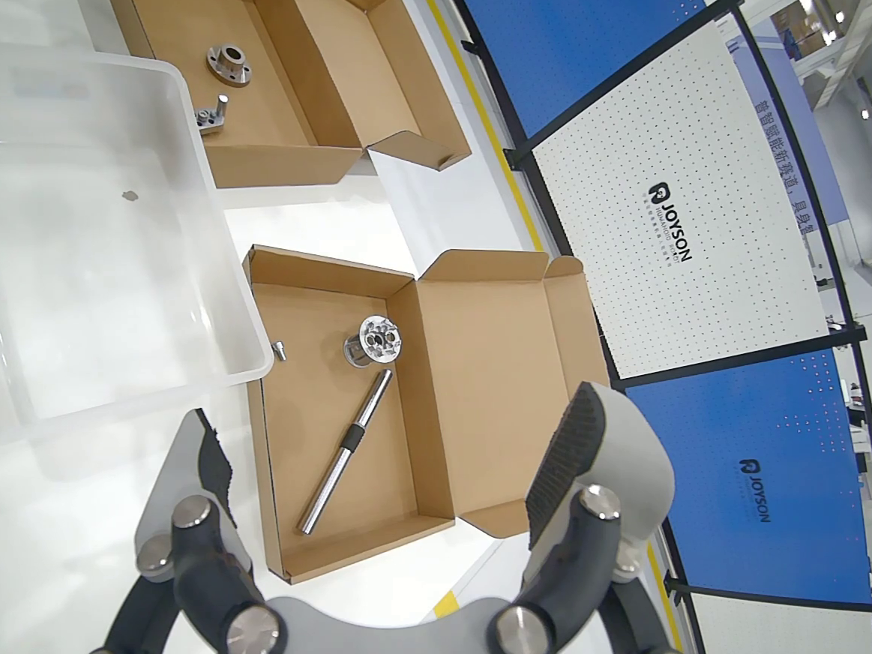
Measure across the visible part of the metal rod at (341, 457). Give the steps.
Real span ~ 21.1 cm
Edges: (302, 532), (389, 369)
Span in the image = sqrt((389 - 302)**2 + (532 - 369)**2) = 185 px
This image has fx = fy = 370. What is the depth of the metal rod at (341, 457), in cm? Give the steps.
Distance from the camera = focal length * real span / span in the image = 370 * 21.1 / 185 = 42.2 cm
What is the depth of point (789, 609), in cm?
167.2
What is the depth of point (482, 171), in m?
1.768
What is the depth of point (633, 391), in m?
1.995
